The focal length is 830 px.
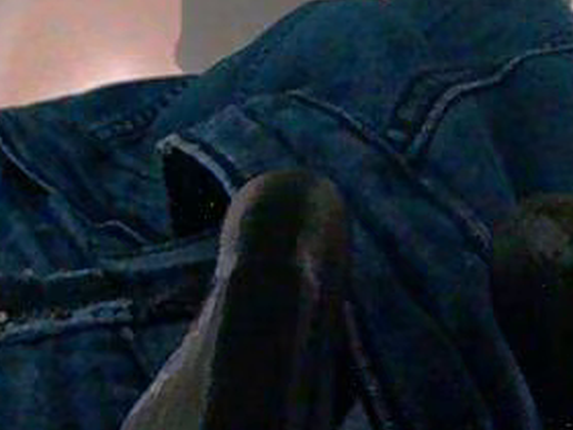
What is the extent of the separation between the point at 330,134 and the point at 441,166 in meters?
0.020

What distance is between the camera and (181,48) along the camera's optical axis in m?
0.635

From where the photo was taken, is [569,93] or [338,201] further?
[569,93]

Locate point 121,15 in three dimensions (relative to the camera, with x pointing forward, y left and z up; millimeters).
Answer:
(637, 125, 153)

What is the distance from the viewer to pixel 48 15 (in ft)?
2.116

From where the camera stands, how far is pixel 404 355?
10.0cm

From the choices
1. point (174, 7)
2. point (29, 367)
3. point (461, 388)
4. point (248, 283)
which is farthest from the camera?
point (174, 7)

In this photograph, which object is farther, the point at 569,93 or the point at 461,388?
the point at 569,93

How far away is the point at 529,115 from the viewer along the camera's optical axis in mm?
150

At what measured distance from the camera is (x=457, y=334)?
0.339 feet

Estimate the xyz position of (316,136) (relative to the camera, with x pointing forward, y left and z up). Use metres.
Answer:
(0.144, -0.005, 0.014)

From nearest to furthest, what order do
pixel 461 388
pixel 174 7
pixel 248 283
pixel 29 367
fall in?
pixel 248 283, pixel 461 388, pixel 29 367, pixel 174 7

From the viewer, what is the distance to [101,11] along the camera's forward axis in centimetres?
63.9

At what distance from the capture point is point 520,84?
155mm

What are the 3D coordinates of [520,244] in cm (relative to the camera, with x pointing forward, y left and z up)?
(8.7, -2.5, -0.3)

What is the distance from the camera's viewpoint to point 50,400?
0.142 m

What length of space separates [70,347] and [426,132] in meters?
0.073

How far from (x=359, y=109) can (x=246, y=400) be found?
96 millimetres

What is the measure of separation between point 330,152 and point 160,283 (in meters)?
0.040

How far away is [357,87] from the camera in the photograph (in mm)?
160

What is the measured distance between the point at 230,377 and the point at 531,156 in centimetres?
9.5

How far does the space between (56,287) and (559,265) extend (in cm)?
10.4

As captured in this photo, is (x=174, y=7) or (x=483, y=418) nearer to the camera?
(x=483, y=418)
